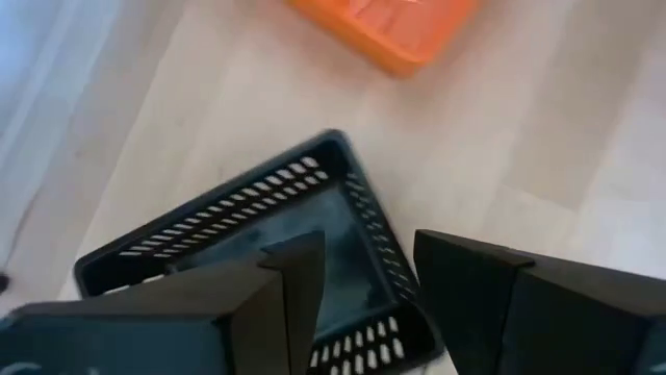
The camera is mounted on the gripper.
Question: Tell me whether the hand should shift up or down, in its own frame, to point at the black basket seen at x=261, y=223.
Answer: down

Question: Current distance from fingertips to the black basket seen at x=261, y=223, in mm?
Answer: 108 mm

